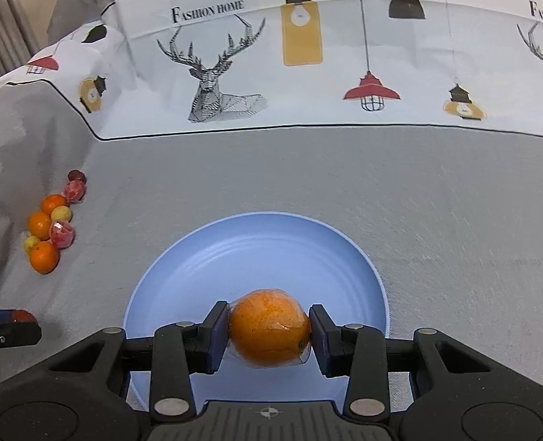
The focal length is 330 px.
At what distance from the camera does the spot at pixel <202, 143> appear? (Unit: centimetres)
Somewhere near 43.3 centimetres.
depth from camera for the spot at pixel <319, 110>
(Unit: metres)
It's roughly 0.438 metres from the lens.
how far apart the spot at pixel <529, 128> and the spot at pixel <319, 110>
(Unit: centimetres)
They're about 31.4 centimetres apart.
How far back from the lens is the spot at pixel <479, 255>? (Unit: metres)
Approximately 0.252 metres.
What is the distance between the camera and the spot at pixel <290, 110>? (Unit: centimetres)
I'd say 45.1 centimetres.
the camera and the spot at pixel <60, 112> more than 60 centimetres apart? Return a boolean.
false
